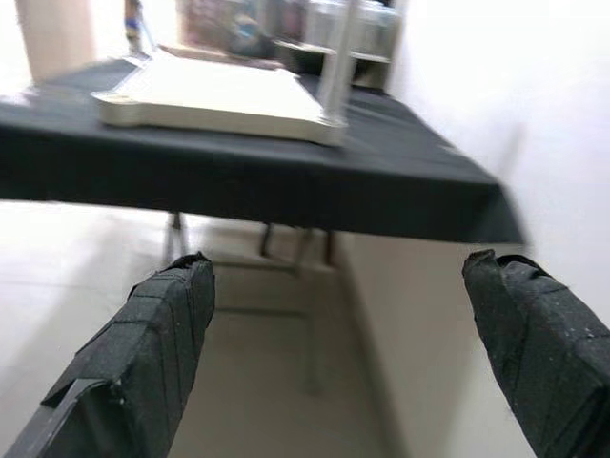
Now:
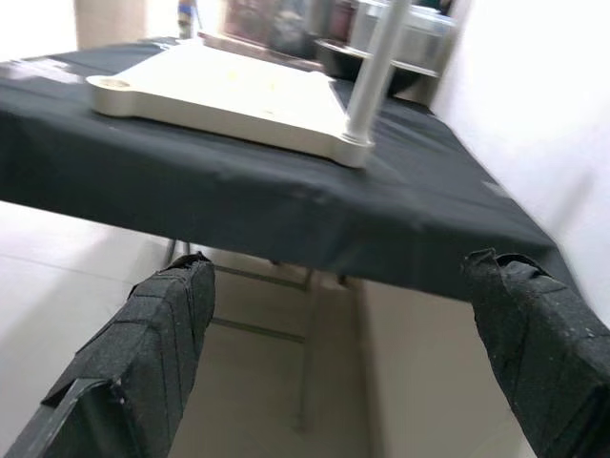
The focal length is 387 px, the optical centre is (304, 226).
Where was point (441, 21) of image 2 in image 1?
[386, 12]
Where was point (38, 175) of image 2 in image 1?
[72, 182]
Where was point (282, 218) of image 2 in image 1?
[282, 192]
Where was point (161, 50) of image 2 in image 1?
[136, 65]
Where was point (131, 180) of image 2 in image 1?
[152, 176]
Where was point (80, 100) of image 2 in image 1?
[89, 116]
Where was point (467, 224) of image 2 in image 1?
[430, 178]
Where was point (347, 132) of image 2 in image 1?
[324, 116]
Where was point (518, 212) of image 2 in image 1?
[470, 165]
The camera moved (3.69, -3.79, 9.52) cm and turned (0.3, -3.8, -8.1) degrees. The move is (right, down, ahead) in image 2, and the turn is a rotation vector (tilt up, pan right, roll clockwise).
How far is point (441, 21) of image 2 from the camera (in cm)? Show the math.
Match in image 1: (386, 12)
Lens distortion: small
Without the rotation = (386, 12) rotated by (-0.3, 3.8, 8.1) degrees = (443, 26)
Shift in y = 26 - 21 = 5 px, too small to triangulate
Depth by eye: about 103.3 cm
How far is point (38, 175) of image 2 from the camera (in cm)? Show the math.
Match in image 1: (72, 182)
Lens distortion: small
Without the rotation = (72, 182) rotated by (-0.3, 3.8, 8.1) degrees = (114, 156)
Shift in x = 114 - 38 = 76 px
Pixels from centre = 114 - 304 = -190 px
Depth = (focal length * move right - pixels from centre * move ahead) / shift = (387 * 3.69 - (-190) * 9.52) / 76 = (1428.03 - (-1808.8)) / 76 = 3236.83 / 76 = 42.6 cm
